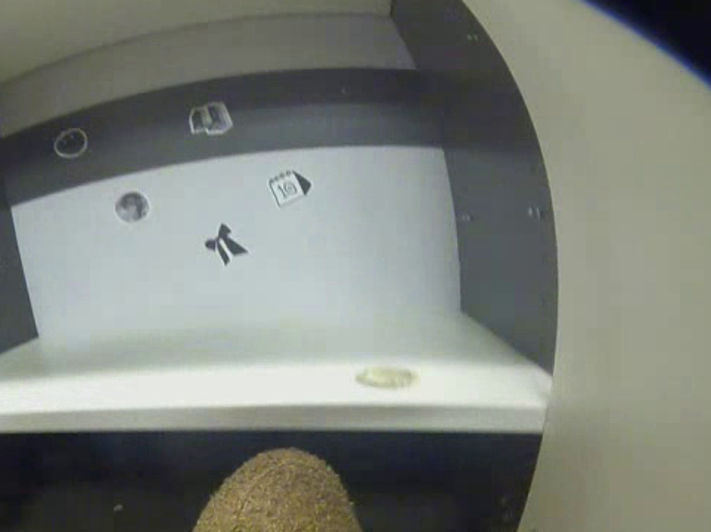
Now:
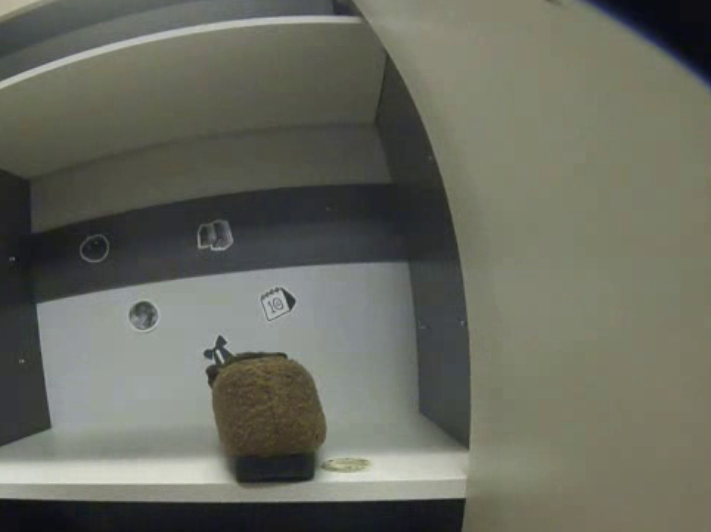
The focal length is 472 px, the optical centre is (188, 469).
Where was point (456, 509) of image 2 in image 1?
[529, 444]
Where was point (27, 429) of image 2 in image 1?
[8, 342]
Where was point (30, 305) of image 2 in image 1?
[3, 209]
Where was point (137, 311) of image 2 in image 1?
[125, 203]
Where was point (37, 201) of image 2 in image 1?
[3, 105]
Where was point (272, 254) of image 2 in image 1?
[279, 136]
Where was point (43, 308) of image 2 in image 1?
[18, 210]
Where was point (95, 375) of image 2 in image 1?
[83, 279]
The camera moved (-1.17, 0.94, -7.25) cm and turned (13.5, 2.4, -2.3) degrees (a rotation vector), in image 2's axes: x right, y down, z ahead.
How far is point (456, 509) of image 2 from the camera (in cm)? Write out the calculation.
Same point in image 1: (529, 444)
Lens distortion: too large to triangulate
Estimated depth ≈ 28.7 cm
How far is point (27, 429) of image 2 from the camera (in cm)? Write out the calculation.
Same point in image 1: (8, 342)
Lens distortion: too large to triangulate
Estimated depth ≈ 60.2 cm
